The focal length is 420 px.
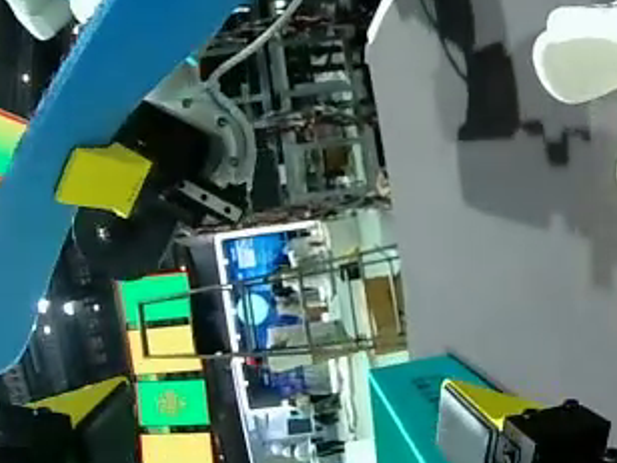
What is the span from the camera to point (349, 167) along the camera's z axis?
8.789 feet

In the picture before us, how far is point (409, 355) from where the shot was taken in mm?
888

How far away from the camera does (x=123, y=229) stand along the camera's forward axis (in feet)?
0.81

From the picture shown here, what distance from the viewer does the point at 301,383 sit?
661.9 centimetres

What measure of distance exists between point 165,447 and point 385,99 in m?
7.34

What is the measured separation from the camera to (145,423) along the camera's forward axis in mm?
6473

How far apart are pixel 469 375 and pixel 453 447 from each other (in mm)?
493

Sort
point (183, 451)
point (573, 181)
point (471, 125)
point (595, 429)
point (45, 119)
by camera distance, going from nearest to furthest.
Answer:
point (595, 429), point (45, 119), point (573, 181), point (471, 125), point (183, 451)

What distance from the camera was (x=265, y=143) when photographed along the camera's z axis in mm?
2303

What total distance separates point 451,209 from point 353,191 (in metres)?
1.92

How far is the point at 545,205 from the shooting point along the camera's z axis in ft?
1.14

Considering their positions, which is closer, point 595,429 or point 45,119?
point 595,429

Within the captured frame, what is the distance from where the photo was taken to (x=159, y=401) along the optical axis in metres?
6.58

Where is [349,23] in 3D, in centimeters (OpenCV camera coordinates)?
(25.7, -129.1, 239.9)

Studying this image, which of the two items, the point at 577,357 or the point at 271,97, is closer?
the point at 577,357

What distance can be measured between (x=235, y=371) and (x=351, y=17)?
583.2 centimetres

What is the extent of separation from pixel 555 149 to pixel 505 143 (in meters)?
0.09

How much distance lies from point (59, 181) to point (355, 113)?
8.028 feet

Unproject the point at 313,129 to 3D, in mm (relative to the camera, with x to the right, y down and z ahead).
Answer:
(28, -571, 2326)

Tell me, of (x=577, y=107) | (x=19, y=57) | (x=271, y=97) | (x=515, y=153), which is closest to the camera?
(x=577, y=107)

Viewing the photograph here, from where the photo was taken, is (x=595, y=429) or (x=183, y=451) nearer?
(x=595, y=429)

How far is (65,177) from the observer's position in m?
0.14

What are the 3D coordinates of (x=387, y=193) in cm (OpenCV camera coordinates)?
(48.5, -23.4, 257.2)
